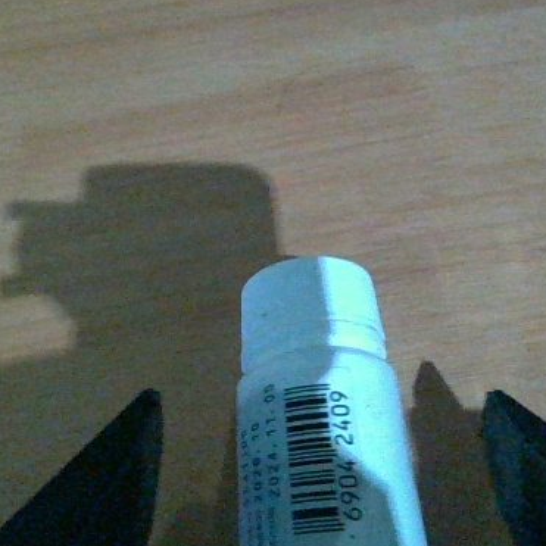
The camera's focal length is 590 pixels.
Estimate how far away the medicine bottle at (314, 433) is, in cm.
9.8
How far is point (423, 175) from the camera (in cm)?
15.5
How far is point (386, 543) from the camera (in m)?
0.086
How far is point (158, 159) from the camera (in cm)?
16.4
